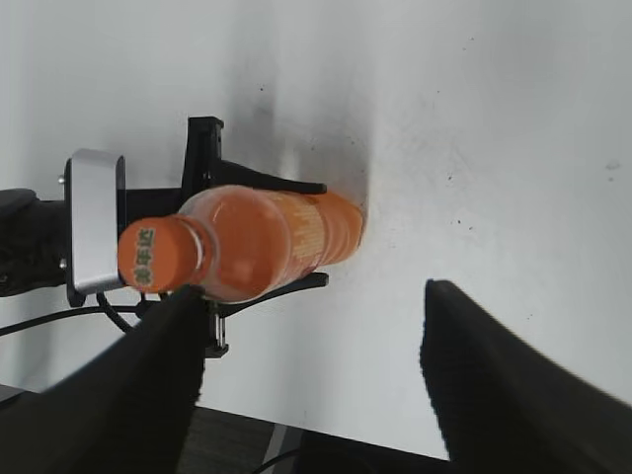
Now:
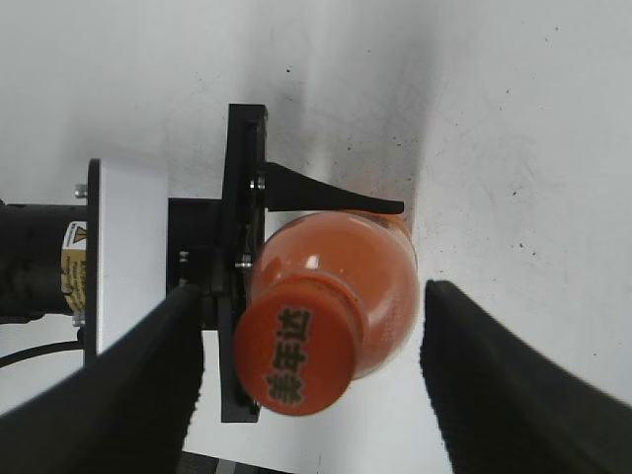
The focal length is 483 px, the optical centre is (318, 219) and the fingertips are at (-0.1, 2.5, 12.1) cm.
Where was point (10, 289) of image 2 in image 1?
[41, 260]
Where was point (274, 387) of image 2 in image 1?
[137, 276]
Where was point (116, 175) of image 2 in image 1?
[82, 166]
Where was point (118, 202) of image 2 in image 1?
[83, 184]
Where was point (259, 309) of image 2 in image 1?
[129, 231]
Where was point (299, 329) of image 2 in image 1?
[148, 240]
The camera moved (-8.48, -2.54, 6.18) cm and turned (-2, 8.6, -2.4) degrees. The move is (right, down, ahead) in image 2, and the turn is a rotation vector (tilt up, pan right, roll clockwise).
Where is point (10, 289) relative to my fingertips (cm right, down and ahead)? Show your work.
Same point in image 1: (41, 260)
Lens distortion: small
With the camera's turn undone = (41, 260) rotated by (2, -8.6, 2.4) degrees = (-66, 232)
Shift in x = -66 - 10 = -76 px
Pixels from centre = -66 - 318 = -384 px
Depth = (focal length * move right - pixels from centre * move ahead) / shift = (483 * (-8.48) - (-384) * 6.18) / (-76) = (-4095.84 - (-2373.12)) / (-76) = -1722.72 / (-76) = 22.7 cm
Right of the camera = (x - centre x) * depth / focal length = (10 - 318) * 22.7 / 483 = -14.5 cm
Down from the camera = (y - centre y) * depth / focal length = (289 - 219) * 22.7 / 483 = 3.3 cm
Offset = (right, down, depth) - fingertips = (-14.5, 3.3, 22.7) - (-0.1, 2.5, 12.1) = (-14.4, 0.8, 10.6) cm
Between the fingers? no
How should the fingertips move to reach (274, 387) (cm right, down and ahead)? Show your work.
Same point in image 1: (137, 276)
Lens distortion: small
With the camera's turn undone = (137, 276) rotated by (2, -8.6, 2.4) degrees = (47, 253)
Shift in x = 47 - 274 = -227 px
Pixels from centre = 47 - 318 = -271 px
Depth = (focal length * move right - pixels from centre * move ahead) / shift = (483 * (-8.48) - (-271) * 6.18) / (-227) = (-4095.84 - (-1674.78)) / (-227) = -2421.06 / (-227) = 10.7 cm
Right of the camera = (x - centre x) * depth / focal length = (274 - 318) * 10.7 / 483 = -1.0 cm
Down from the camera = (y - centre y) * depth / focal length = (387 - 219) * 10.7 / 483 = 3.7 cm
Offset = (right, down, depth) - fingertips = (-1.0, 3.7, 10.7) - (-0.1, 2.5, 12.1) = (-0.9, 1.2, -1.4) cm
Between the fingers? yes
